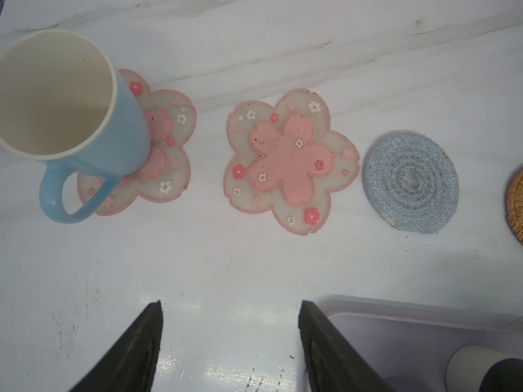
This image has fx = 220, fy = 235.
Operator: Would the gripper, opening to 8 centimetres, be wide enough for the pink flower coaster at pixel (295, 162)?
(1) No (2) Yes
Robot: 1
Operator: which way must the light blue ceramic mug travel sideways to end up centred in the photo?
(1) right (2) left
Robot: 1
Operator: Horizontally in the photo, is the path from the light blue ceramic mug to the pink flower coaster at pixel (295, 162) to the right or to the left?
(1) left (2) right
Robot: 2
